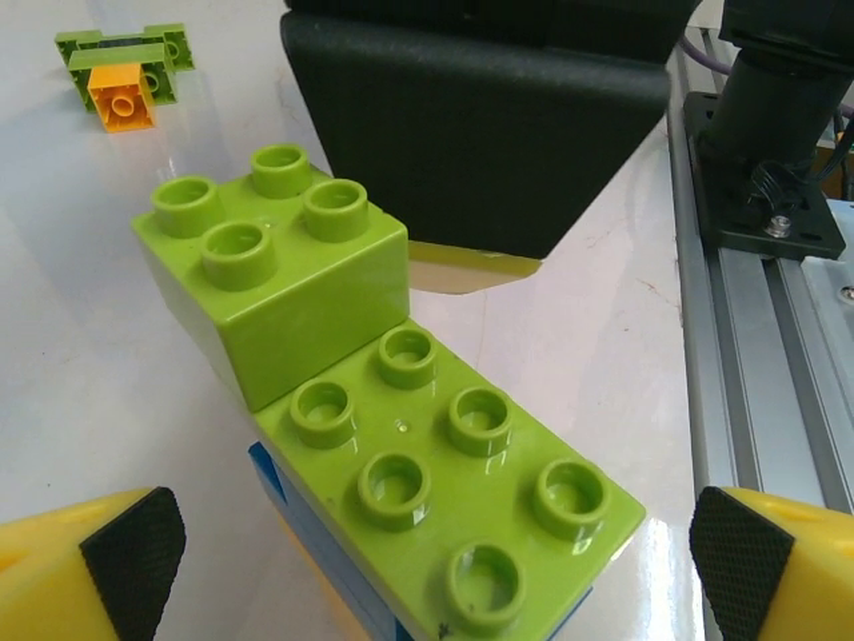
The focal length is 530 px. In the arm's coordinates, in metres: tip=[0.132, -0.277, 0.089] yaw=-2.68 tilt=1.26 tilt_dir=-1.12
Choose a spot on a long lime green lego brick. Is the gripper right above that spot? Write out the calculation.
Long lime green lego brick: pixel (482, 526)
Where the gripper would land: (436, 515)
Offset right in the image ~ 0.005 m
Offset up in the image ~ -0.015 m
Image right, in the arm's axes = (cos(yaw), sin(yaw)) = (cos(-2.68), sin(-2.68)) = (-0.895, -0.445)
Image up, in the arm's axes = (-sin(yaw), cos(yaw)) = (0.445, -0.895)
Move = offset right * image right + offset up * image up = 0.005 * (-0.895, -0.445) + (-0.015) * (0.445, -0.895) = (-0.011, 0.011) m
Goal = tip + move = (0.132, -0.277) + (-0.011, 0.011) = (0.121, -0.266) m
Distance to move = sqrt((-0.011)**2 + 0.011**2) = 0.016 m
Lined up (within 0.02 m)? 0.016 < 0.02, so yes
